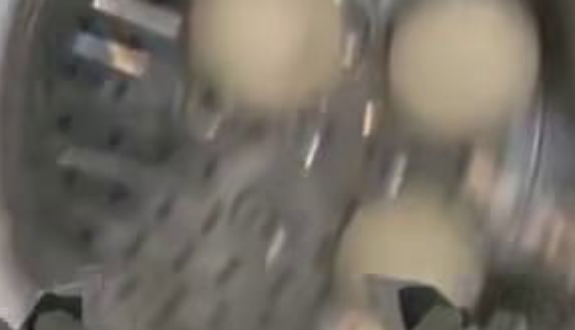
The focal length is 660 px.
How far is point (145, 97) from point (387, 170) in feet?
0.433

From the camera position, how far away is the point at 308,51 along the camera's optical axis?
320mm

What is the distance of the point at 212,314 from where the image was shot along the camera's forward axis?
33.3 centimetres

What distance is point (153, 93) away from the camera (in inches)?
12.20

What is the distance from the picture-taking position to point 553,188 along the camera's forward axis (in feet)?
1.178

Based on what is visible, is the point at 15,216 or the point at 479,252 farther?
the point at 479,252

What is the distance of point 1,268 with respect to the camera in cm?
24.7

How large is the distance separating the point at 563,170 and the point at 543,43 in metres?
0.066

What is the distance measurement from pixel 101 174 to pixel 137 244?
0.039m

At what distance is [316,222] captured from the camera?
347 mm

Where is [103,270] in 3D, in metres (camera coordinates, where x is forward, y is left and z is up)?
(0.311, 0.089, -0.050)

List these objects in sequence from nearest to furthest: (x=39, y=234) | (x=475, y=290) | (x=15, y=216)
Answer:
(x=15, y=216), (x=39, y=234), (x=475, y=290)

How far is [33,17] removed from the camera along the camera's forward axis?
0.836ft

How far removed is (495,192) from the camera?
36.8 cm

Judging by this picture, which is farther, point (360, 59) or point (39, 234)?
point (360, 59)

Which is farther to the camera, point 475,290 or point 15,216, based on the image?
point 475,290

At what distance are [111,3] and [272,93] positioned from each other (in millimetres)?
88

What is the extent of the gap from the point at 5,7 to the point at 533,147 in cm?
33.4

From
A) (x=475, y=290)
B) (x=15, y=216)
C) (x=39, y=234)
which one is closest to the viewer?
(x=15, y=216)

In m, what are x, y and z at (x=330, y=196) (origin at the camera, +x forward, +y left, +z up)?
(0.348, -0.021, -0.016)

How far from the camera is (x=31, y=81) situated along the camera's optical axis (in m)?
0.275

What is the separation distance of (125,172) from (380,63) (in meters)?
0.142

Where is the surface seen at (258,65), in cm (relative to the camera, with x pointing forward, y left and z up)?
(31.3, 1.5, 4.7)
